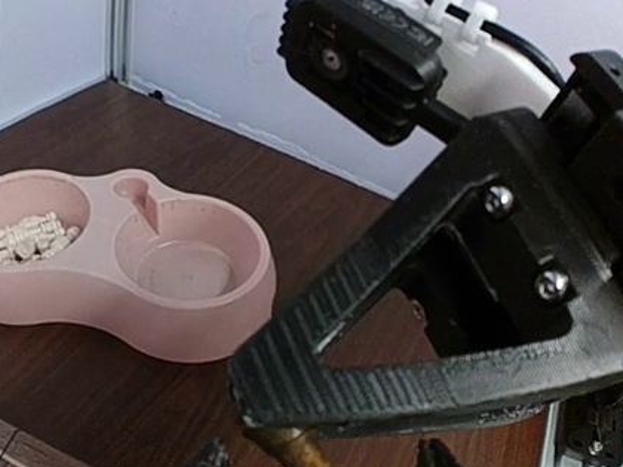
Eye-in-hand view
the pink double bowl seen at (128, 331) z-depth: 0.372 metres
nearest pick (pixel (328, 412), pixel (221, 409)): pixel (328, 412)
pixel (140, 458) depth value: 0.308 metres
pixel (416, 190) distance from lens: 0.102 metres
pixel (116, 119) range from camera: 0.624 metres
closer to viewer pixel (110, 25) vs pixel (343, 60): pixel (343, 60)
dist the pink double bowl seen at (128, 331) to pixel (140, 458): 0.104 metres
